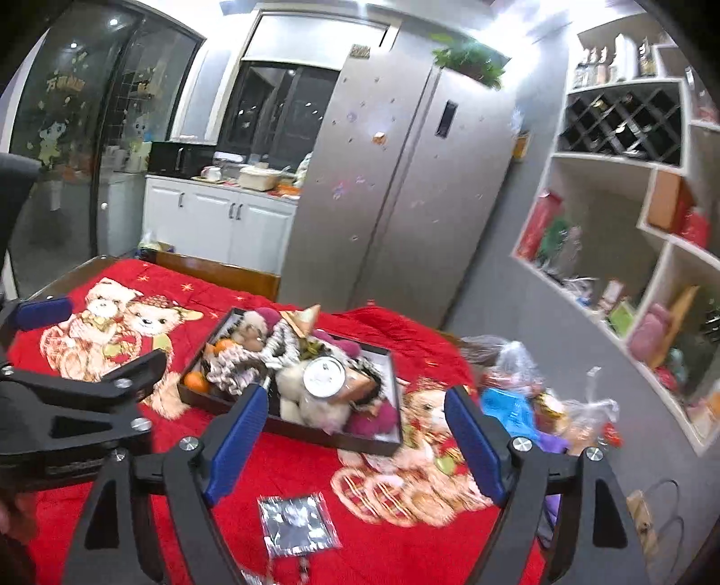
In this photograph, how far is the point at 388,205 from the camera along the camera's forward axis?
121.2cm

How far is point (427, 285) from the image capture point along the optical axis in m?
1.382

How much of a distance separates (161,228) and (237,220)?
699 millimetres

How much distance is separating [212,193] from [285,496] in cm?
188.1

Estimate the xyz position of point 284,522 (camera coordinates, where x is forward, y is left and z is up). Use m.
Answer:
(0.223, 0.075, -0.224)

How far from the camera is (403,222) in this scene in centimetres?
123.8

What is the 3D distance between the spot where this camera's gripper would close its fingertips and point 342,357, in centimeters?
24.3

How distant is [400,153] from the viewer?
1090 millimetres

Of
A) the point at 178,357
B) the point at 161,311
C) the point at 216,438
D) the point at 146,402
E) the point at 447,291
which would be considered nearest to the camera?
the point at 216,438

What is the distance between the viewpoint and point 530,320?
33.26 inches

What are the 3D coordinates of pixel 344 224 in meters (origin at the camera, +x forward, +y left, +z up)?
(1.265, 0.046, 0.410)

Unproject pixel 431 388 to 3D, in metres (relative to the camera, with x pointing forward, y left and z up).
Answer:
(0.481, -0.141, -0.143)

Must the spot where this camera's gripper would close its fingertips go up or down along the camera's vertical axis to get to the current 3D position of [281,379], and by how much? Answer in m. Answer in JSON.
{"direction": "down", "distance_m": 0.052}

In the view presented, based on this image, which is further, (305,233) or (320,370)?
(305,233)

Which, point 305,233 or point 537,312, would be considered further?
point 305,233

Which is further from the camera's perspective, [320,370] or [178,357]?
[178,357]

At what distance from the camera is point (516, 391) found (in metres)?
0.515

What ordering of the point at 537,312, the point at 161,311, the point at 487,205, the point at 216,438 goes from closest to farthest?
the point at 216,438
the point at 161,311
the point at 537,312
the point at 487,205

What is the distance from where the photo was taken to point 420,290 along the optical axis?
1398 millimetres

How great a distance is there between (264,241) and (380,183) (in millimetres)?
923

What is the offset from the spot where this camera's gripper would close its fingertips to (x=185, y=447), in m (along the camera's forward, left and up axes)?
(-0.060, 0.056, -0.007)

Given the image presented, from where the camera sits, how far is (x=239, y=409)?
0.307 ft

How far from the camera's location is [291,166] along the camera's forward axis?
6.090 ft

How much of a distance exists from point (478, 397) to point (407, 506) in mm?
302

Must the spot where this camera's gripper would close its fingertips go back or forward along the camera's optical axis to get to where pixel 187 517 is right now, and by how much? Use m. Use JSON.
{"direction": "back", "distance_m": 0.085}

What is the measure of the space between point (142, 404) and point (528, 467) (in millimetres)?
415

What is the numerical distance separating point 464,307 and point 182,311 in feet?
4.158
